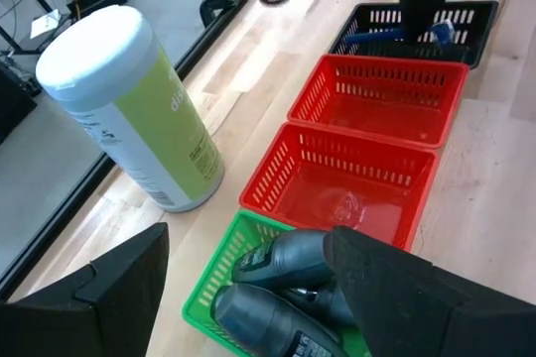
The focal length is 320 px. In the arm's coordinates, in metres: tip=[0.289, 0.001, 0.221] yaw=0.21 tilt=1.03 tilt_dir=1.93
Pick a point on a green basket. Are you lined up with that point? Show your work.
Green basket: pixel (209, 297)
Where the gripper would land if it went straight down: (289, 335)
Offset right in the image ≈ -0.071 m
Offset up in the image ≈ 0.046 m
Image right, in the arm's axes = (cos(yaw), sin(yaw)) = (cos(0.21), sin(0.21)) = (0.978, 0.208)
Image up, in the arm's axes = (-sin(yaw), cos(yaw)) = (-0.208, 0.978)
Move = offset right * image right + offset up * image up = -0.071 * (0.978, 0.208) + 0.046 * (-0.208, 0.978) = (-0.079, 0.030) m
New position = tip + move = (0.289, 0.001) + (-0.079, 0.030) = (0.210, 0.031) m
Distance to move = sqrt((-0.079)^2 + 0.030^2) = 0.085 m
Lined up (within 0.02 m)? 0.085 >= 0.02, so no
